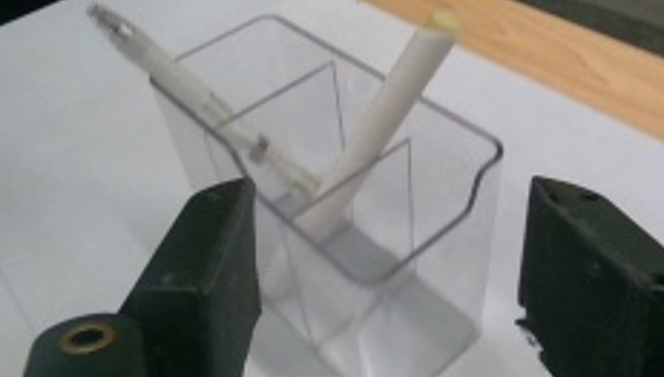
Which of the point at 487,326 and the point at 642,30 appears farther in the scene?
the point at 642,30

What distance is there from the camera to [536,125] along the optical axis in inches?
13.55

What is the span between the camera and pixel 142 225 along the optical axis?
12.74 inches

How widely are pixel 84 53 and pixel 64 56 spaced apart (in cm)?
1.4

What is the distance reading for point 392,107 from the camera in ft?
0.679

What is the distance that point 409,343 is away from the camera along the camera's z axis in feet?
0.692

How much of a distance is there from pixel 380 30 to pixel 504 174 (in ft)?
0.532

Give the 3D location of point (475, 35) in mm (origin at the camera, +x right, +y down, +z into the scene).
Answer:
(103, -110, 450)

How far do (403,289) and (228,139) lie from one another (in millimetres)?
86

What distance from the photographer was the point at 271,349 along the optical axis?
0.263 m

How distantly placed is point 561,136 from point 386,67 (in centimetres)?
12.0

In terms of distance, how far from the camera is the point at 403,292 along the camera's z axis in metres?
0.186

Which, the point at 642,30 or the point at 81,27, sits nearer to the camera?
the point at 81,27

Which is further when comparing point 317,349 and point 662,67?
point 662,67

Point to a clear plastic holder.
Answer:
[346,237]

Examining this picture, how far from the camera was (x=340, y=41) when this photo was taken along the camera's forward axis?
1.408 feet

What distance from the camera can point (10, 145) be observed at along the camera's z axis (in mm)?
386

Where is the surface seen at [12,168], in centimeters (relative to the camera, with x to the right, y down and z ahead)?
(-18.9, -1.2, 36.9)
